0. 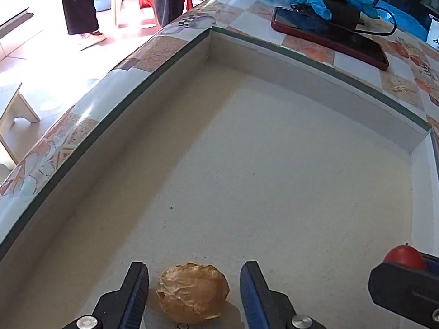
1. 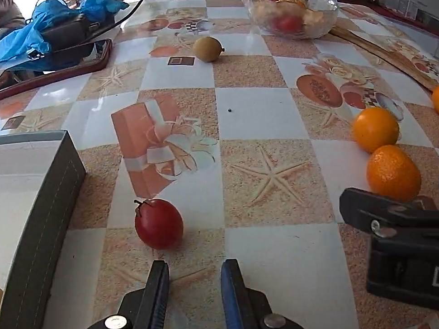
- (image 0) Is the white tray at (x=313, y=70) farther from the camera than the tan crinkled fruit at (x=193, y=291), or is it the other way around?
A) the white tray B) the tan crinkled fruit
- A) the white tray
